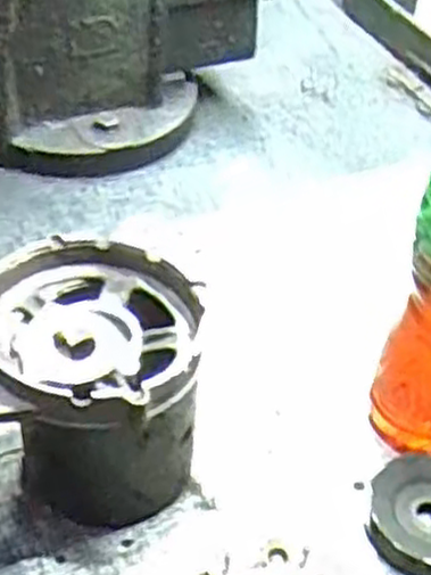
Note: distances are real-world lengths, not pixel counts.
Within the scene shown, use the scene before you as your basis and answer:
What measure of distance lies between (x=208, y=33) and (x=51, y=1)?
0.653 ft

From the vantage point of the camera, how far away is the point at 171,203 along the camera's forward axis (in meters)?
0.829

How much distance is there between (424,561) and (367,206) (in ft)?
1.417

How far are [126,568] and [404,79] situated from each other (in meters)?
0.712

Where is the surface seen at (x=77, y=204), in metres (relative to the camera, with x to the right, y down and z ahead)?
(-0.132, -0.079, 0.825)

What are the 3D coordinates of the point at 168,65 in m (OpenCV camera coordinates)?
(-0.048, -0.226, 0.891)

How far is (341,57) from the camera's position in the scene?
3.502ft

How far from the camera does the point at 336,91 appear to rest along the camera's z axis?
1018mm

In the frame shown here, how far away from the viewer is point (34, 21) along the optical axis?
0.757 m

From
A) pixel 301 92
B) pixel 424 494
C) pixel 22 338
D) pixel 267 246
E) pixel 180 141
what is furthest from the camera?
pixel 301 92

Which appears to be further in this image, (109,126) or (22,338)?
(109,126)

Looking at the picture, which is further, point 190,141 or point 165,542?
point 190,141

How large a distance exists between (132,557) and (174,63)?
1.810 feet

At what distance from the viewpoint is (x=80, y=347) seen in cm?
50.4

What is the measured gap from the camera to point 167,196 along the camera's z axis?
0.835 m

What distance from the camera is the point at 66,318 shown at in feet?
1.665

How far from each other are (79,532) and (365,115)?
63.0 cm

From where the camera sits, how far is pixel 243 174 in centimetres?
88.1

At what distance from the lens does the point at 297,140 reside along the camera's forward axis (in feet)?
3.062

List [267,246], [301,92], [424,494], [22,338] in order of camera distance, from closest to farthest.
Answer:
[22,338] → [424,494] → [267,246] → [301,92]

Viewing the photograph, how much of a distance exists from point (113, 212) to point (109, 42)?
157 millimetres

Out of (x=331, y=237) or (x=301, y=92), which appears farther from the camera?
(x=301, y=92)

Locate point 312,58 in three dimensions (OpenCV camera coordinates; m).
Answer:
(0.116, -0.275, 1.050)
